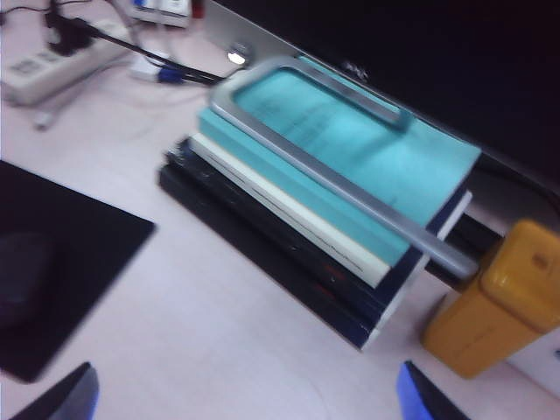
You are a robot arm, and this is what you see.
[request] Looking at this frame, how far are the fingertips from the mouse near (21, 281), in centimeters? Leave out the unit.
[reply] 32.5
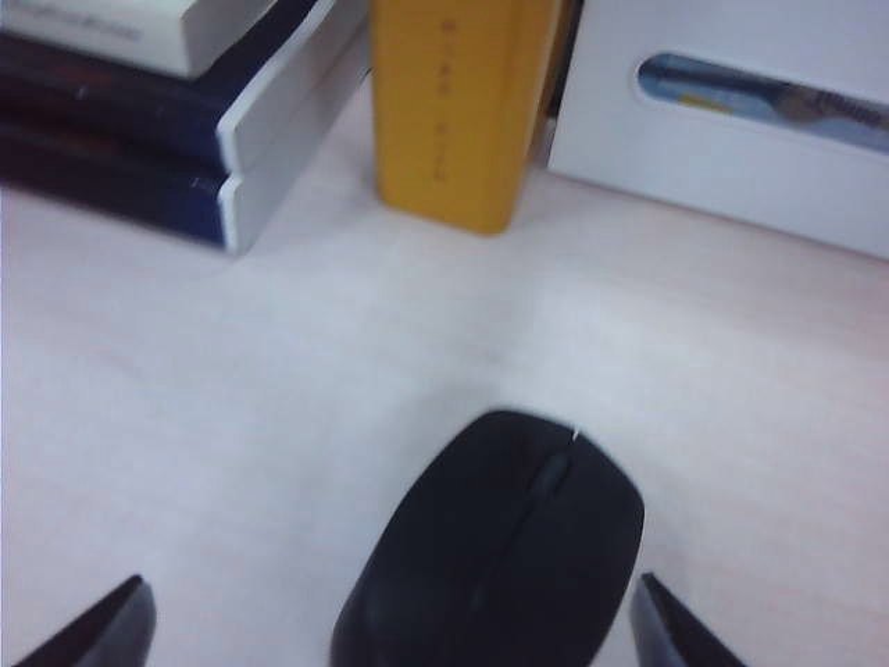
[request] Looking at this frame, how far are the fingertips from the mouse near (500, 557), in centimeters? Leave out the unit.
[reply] 6.7
